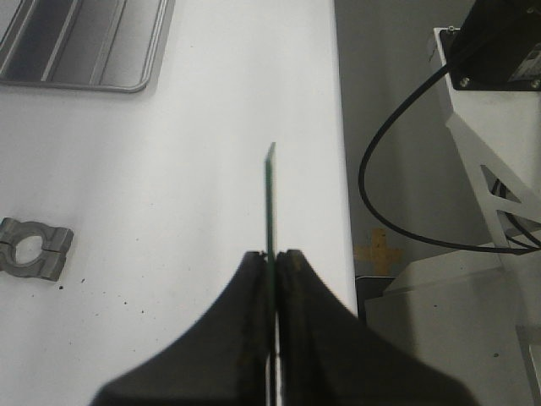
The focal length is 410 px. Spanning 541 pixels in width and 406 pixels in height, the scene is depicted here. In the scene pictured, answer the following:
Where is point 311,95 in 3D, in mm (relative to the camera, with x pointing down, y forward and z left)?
(-86, 399, -39)

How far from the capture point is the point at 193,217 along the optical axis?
1.088 ft

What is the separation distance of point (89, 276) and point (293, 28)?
313 millimetres

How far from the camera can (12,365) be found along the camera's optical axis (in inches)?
10.77

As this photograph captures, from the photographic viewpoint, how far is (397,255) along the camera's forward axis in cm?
112.6

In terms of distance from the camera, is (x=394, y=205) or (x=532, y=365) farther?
(x=394, y=205)

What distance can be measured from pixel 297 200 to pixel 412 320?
0.51 m

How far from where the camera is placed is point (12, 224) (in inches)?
12.18

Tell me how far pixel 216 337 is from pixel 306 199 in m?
0.27

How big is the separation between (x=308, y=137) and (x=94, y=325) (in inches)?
8.93

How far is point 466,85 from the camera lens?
40.3cm

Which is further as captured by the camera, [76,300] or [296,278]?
[76,300]

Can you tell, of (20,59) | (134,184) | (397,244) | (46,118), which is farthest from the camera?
(397,244)

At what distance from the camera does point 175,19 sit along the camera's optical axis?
17.37 inches

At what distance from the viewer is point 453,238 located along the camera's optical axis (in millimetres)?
1147

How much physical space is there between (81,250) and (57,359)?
76 millimetres

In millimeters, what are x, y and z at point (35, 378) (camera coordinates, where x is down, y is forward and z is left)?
(126, 271, 153)

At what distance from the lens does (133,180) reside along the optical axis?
34.5cm

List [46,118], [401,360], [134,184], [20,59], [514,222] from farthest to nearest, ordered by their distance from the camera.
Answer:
[514,222]
[20,59]
[46,118]
[134,184]
[401,360]

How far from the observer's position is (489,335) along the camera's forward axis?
567 millimetres

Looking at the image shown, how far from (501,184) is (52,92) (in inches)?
18.17

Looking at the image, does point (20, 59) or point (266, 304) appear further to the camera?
point (20, 59)

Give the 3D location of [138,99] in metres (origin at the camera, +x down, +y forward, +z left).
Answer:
(-0.079, 0.387, 0.124)
